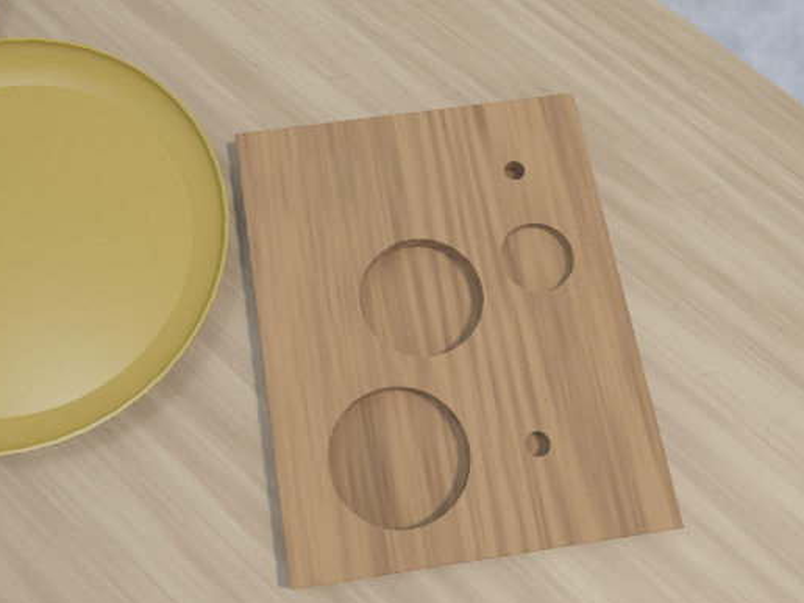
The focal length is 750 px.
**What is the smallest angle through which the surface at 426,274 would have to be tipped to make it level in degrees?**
0 deg.

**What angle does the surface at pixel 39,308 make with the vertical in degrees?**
90 deg.

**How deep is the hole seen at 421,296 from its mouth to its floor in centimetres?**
0.8 cm.

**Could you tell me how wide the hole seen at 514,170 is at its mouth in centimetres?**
0.8 cm.

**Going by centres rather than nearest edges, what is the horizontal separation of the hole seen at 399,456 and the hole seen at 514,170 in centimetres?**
11.5 cm.

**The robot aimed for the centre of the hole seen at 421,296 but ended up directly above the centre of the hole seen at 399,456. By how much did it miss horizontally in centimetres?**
5.7 cm.

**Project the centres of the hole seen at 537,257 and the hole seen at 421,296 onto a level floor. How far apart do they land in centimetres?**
4.5 cm.

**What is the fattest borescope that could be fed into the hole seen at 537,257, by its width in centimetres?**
2.7 cm.

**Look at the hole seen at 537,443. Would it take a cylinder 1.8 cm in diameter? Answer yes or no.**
No.

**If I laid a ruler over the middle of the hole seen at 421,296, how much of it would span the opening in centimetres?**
4.4 cm.

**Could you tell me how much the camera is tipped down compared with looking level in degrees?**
71 deg.

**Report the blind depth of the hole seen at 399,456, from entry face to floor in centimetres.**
0.7 cm.

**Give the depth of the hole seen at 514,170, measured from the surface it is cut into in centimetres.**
0.7 cm.

